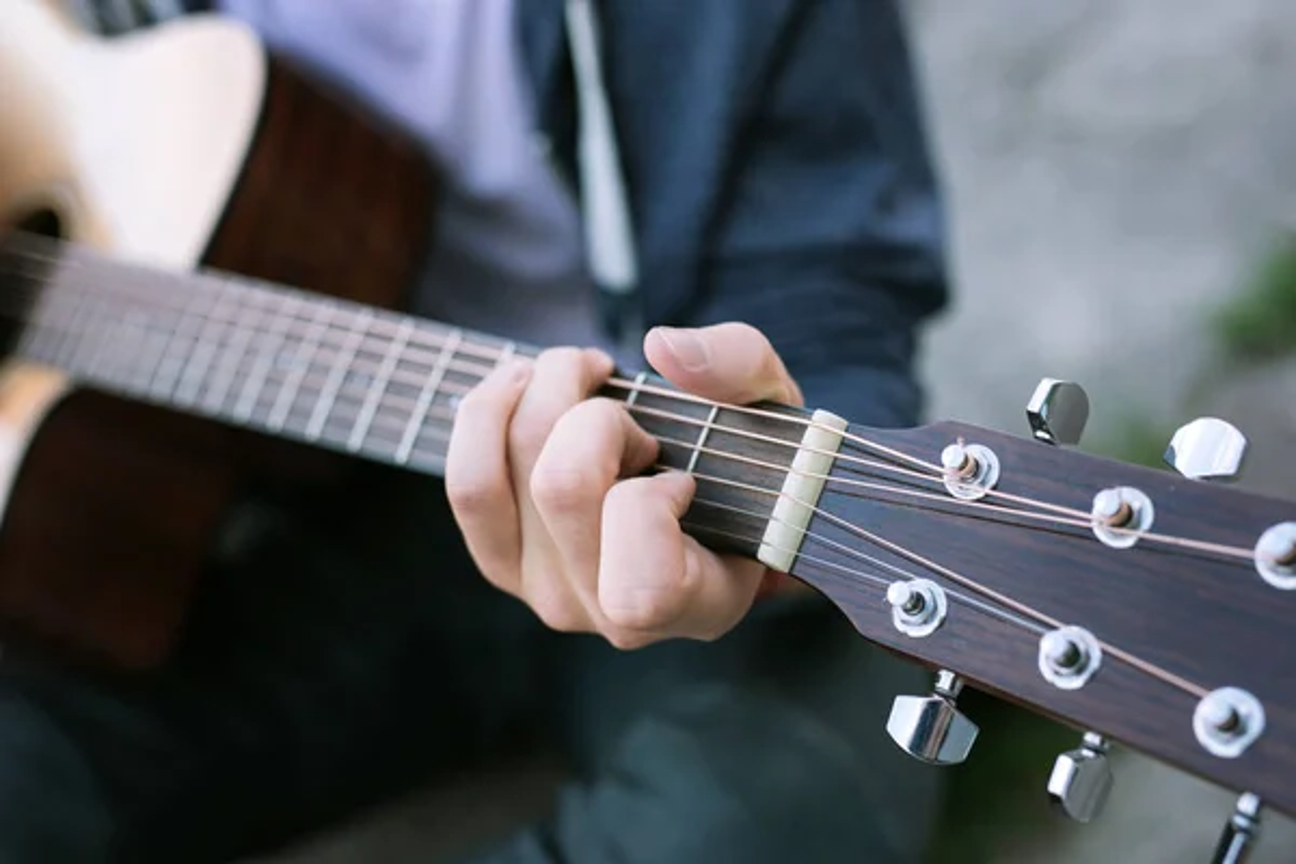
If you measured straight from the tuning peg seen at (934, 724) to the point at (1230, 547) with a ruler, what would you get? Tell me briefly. I get 86 millimeters.
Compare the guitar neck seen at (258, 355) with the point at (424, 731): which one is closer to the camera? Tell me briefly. The guitar neck seen at (258, 355) is closer.
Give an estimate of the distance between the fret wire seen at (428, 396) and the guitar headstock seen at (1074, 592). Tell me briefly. It comes to 233 millimeters.
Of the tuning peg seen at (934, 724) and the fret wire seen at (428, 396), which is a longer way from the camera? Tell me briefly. The fret wire is the farther one.
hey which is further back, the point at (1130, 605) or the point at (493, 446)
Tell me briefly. The point at (493, 446), by depth.
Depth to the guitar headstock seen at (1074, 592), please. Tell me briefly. It's 497 millimeters away.
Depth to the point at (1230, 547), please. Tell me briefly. That's 476 millimeters.
